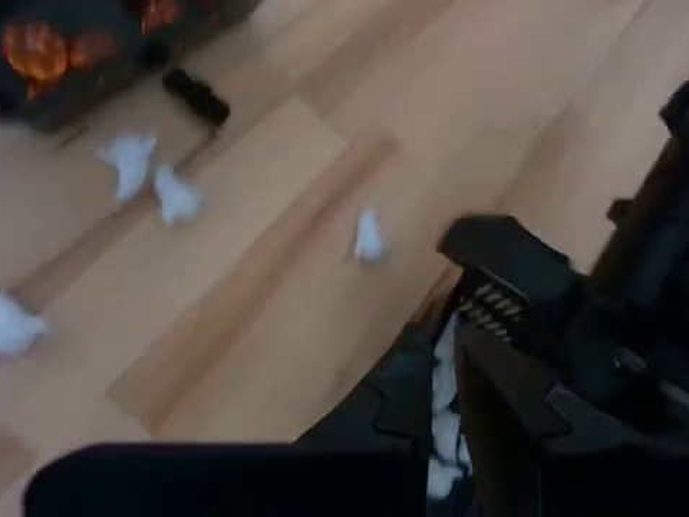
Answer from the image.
After applying np.flipud to the image, which would appear lower, the white ghost at pixel (12, 325) or the orange rounded decoration at pixel (35, 49)?
the orange rounded decoration
After mirroring the image left-to-right, which would appear higher, the orange rounded decoration at pixel (35, 49) or the white ghost at pixel (12, 325)?
the orange rounded decoration
